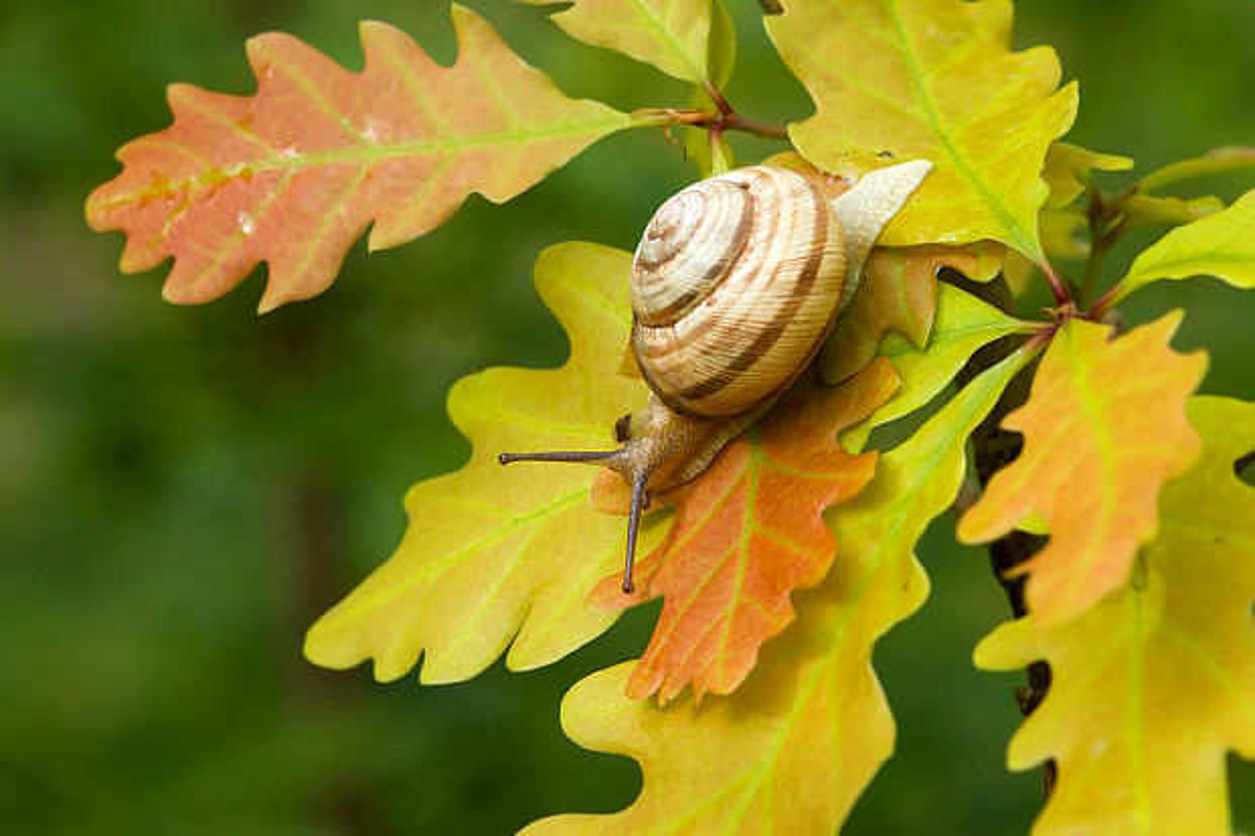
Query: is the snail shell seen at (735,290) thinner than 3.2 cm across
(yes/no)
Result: Yes
